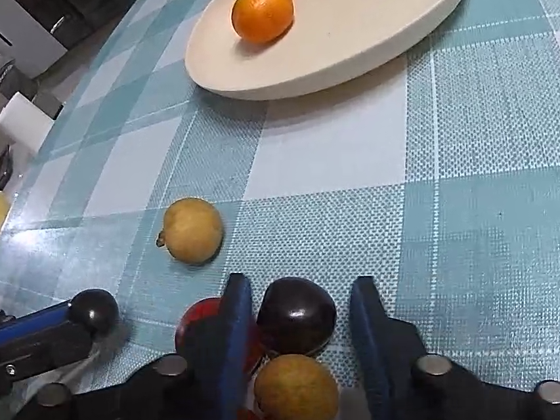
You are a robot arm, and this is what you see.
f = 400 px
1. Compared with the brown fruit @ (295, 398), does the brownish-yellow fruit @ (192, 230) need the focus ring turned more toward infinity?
yes
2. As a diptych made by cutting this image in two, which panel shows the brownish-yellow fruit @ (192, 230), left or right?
left
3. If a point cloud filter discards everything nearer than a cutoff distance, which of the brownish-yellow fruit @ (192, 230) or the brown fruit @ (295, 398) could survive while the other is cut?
the brownish-yellow fruit
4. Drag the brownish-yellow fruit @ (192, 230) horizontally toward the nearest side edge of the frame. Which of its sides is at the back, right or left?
right
